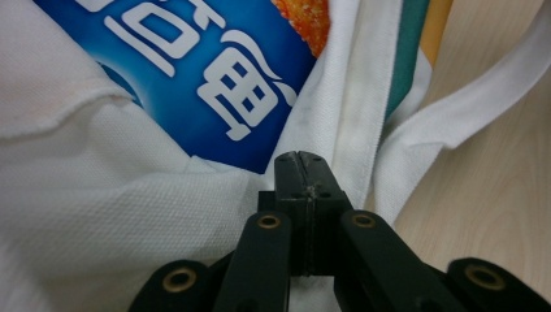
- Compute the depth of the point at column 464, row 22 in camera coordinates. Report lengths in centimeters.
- 25.5cm.
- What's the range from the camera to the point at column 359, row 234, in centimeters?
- 6.6cm.
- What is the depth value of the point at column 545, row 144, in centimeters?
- 20.3cm.
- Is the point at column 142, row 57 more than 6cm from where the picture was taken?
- Yes.
